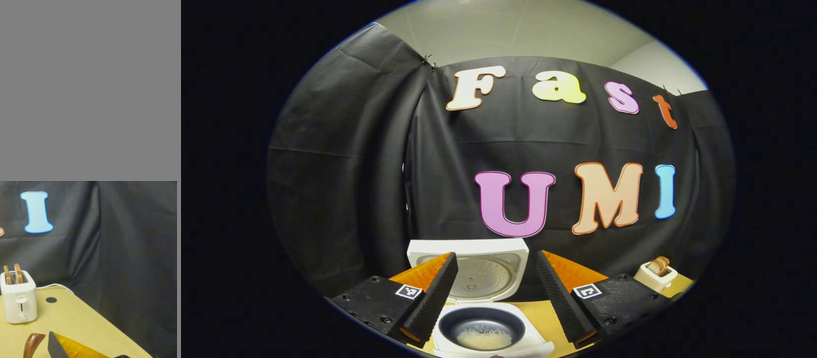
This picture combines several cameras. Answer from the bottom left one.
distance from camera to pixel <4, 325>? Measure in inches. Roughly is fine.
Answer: The camera is 15 in from pixel <4, 325>.
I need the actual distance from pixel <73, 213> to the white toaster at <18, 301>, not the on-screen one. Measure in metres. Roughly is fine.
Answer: Best guess: 0.67 m.
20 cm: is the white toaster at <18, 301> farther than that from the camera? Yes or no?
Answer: Yes.
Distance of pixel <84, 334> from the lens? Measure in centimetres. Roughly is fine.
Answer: 42 cm.
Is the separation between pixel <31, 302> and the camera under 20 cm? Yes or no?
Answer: No.
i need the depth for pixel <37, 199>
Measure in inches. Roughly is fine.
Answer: 26 in.
